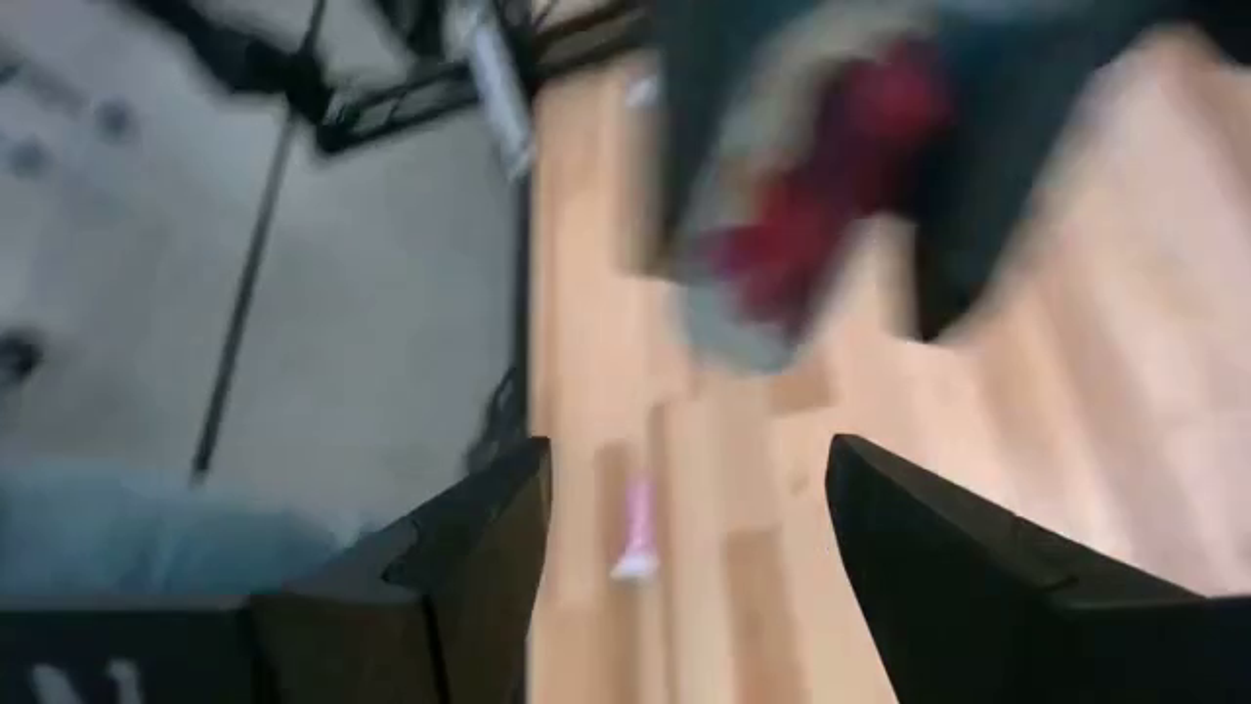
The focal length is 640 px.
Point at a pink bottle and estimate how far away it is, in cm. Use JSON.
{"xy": [636, 532], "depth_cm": 43.5}
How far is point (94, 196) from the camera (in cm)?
260.8
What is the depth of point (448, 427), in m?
1.548
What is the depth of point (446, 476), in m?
1.493
